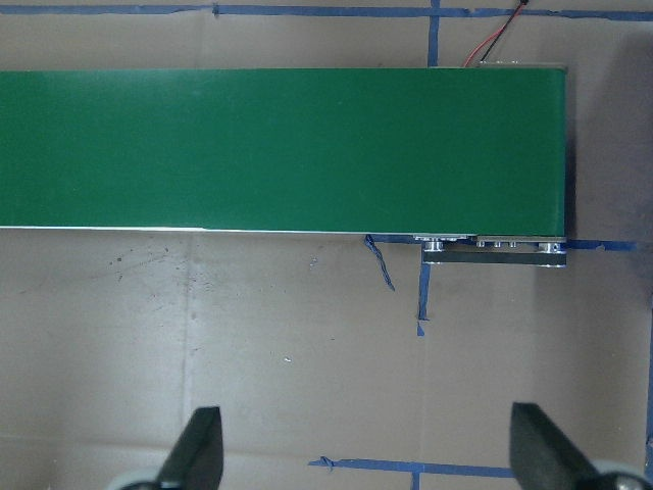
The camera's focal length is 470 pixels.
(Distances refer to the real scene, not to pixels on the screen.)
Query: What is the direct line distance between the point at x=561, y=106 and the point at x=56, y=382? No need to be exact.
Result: About 58 cm.
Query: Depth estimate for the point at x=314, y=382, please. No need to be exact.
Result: About 50 cm.
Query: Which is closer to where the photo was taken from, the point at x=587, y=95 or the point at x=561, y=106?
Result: The point at x=561, y=106.
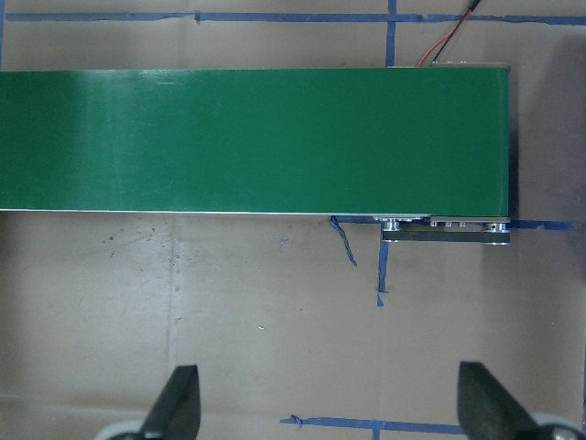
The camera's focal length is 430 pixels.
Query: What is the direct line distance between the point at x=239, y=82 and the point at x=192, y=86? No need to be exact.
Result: About 5 cm.
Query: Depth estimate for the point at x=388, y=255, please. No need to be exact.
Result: About 50 cm.
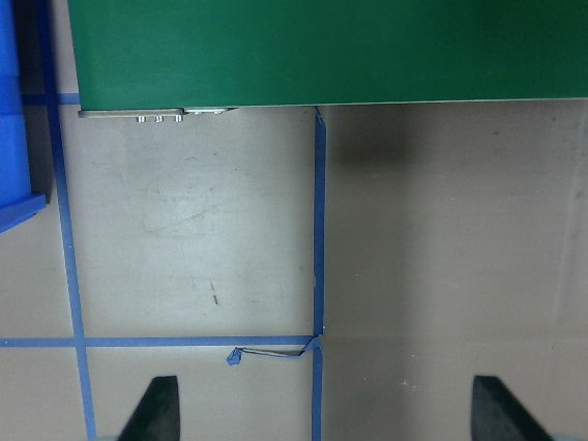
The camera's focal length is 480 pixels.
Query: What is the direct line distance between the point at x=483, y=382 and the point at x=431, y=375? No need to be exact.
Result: About 39 cm.
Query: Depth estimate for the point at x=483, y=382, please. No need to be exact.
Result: About 14 cm.
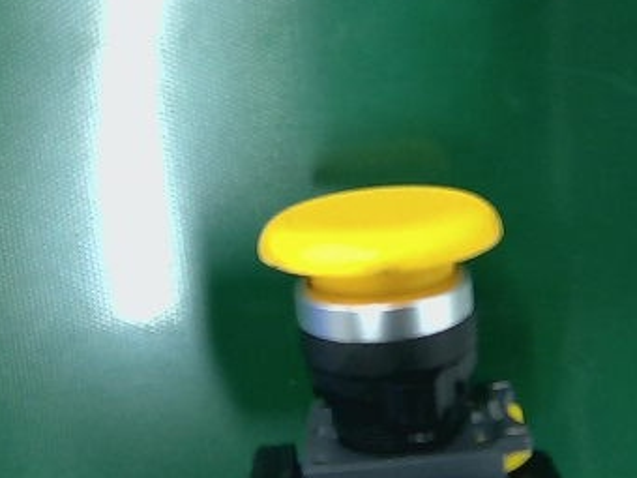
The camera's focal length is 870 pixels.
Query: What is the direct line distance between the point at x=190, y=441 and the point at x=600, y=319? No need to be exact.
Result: About 8 cm.
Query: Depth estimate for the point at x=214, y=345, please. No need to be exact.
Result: About 17 cm.
